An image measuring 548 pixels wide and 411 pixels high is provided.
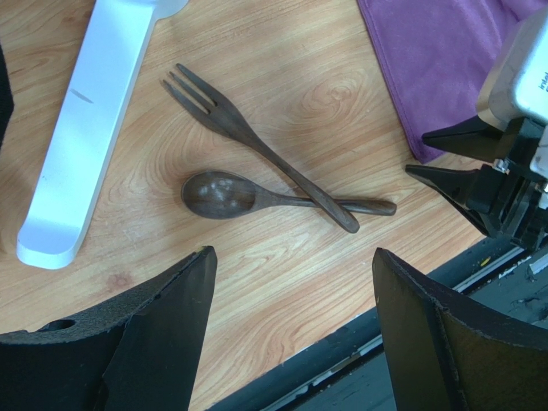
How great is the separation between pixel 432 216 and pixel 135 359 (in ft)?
0.912

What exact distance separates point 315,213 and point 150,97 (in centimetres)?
13.8

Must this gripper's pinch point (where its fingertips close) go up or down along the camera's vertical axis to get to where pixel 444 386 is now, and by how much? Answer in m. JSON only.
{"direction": "down", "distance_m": 0.018}

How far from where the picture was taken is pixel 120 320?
0.250ft

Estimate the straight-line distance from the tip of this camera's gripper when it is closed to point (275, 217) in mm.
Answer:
122

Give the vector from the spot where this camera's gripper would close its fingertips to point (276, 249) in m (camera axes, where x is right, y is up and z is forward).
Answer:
(-0.006, -0.012, 0.124)

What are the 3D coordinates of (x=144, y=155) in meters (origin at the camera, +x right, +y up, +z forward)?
(-0.084, 0.032, 0.246)

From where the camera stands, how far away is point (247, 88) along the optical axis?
0.838 feet

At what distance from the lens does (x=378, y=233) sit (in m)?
0.292

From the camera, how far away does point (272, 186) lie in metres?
0.268

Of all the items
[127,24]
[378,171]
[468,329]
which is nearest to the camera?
[468,329]

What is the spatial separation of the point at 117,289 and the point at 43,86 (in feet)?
0.438

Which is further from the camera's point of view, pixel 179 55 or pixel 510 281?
pixel 510 281

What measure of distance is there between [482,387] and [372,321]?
0.273 meters

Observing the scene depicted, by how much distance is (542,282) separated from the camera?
0.334 m

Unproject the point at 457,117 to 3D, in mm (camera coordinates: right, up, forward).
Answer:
(151, 73, 296)

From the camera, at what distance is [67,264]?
22.3cm

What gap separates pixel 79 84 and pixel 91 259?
0.354ft

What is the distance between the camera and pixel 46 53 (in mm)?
227

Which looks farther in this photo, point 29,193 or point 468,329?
point 29,193

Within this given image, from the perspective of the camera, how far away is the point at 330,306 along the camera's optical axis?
11.37 inches

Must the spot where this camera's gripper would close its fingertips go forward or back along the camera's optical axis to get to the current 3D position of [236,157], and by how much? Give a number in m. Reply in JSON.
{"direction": "forward", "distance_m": 0.110}

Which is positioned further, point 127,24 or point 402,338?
point 127,24

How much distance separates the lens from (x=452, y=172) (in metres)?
0.229

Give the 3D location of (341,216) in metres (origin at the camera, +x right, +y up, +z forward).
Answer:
(0.048, -0.008, 0.262)

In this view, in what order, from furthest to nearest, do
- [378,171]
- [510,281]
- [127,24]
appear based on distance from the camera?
[510,281] > [378,171] > [127,24]

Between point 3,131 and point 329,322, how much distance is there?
0.824 ft
